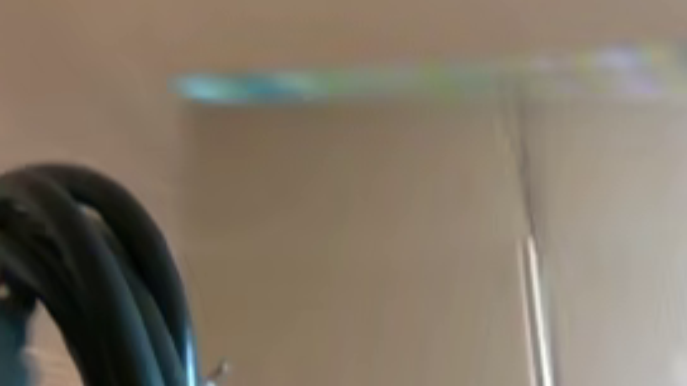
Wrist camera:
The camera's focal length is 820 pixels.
### Is the point at 660,240 out past 200 centimeters from the camera?
no

### Is the point at 524,74 less than 54 centimeters from the camera?
no

### Is the gap between the camera and the point at 337,76 smaller than 250 centimeters?
yes

### What's the range from the camera to the point at 221,258 in centimetres?
108.8 centimeters

